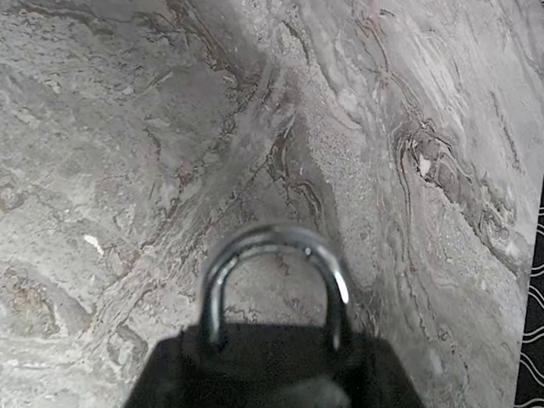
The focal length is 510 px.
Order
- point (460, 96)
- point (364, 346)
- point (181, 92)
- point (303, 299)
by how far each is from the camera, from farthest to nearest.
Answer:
point (460, 96) → point (303, 299) → point (181, 92) → point (364, 346)

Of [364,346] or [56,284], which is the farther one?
[56,284]

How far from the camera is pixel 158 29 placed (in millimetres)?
289

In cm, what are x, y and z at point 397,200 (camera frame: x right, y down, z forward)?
(11.4, -0.7, 47.4)

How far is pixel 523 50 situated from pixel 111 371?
0.605 m

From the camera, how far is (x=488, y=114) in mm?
587

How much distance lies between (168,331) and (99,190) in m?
0.092

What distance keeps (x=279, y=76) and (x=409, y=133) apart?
0.569 ft

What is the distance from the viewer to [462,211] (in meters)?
0.558

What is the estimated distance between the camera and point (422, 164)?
49.9 cm

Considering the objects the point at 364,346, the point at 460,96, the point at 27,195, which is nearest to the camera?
the point at 364,346

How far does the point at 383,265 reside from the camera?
1.537 feet

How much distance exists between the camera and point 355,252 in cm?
43.9

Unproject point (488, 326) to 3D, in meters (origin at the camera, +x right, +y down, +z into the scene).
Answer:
(0.243, 0.120, 0.614)

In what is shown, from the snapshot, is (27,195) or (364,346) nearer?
(364,346)

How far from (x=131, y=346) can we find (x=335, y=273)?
241 mm

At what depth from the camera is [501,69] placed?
23.78 inches

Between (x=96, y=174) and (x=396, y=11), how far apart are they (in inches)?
12.09

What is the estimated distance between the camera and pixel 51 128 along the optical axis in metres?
0.259

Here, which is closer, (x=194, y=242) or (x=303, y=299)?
(x=194, y=242)

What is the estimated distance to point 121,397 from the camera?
0.311 m

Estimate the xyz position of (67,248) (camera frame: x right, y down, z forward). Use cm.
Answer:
(-10.5, 1.8, 27.6)

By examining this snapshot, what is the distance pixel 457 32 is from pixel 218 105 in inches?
12.98
